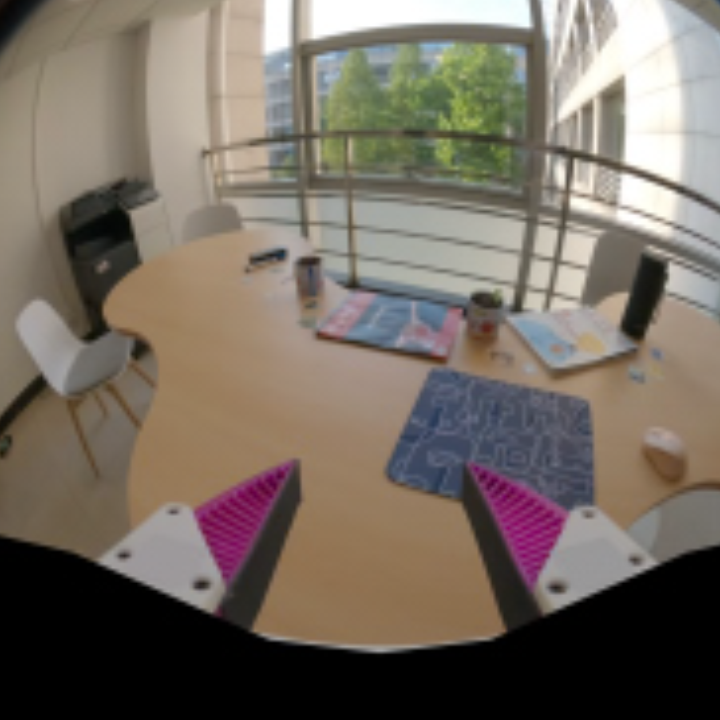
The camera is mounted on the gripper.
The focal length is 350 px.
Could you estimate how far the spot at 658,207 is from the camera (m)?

1.21 meters.

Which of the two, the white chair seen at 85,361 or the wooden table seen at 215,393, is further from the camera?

The white chair.

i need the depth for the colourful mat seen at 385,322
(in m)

0.75 meters.

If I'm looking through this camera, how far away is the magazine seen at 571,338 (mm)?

655 millimeters.

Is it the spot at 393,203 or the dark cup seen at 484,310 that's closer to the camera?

The dark cup seen at 484,310.

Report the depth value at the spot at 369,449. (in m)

0.49 meters.

